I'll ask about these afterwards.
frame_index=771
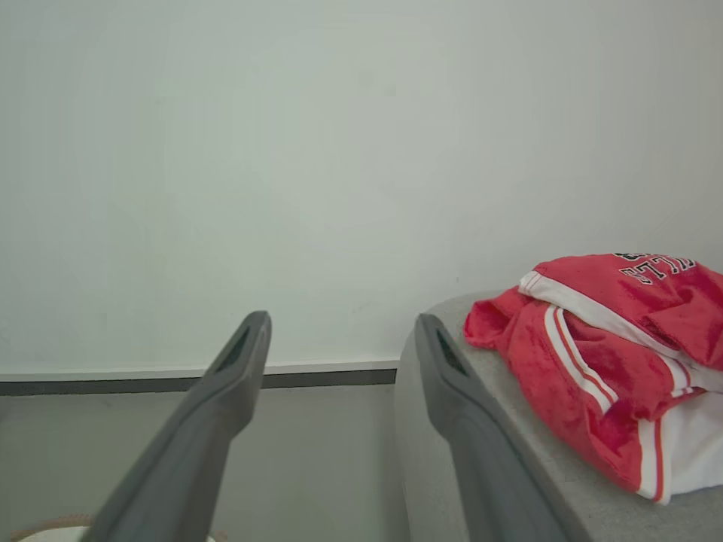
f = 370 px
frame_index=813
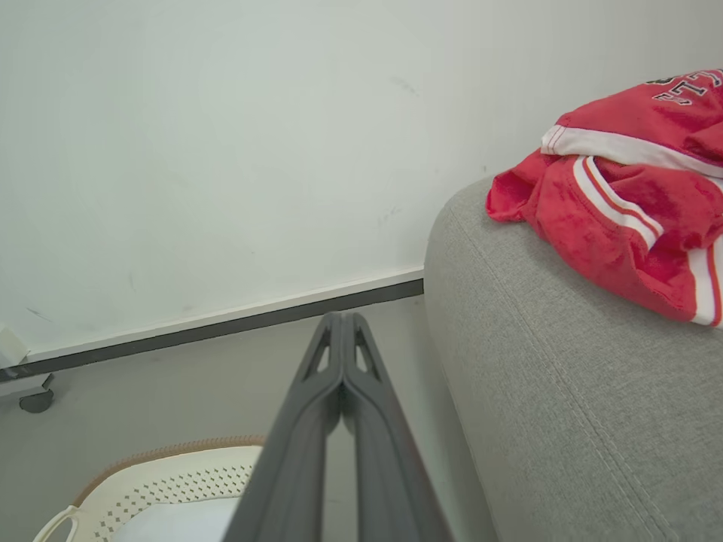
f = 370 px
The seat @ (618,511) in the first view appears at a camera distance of eight inches.
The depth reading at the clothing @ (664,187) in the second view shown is nine inches.
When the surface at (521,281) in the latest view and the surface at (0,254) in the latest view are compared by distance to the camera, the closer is the surface at (521,281) in the latest view.
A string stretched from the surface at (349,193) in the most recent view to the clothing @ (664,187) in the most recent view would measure twenty-one inches.
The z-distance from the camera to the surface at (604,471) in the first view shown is eight inches.
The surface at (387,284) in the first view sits twenty-nine inches from the camera.
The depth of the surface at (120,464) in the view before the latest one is twenty-four inches.
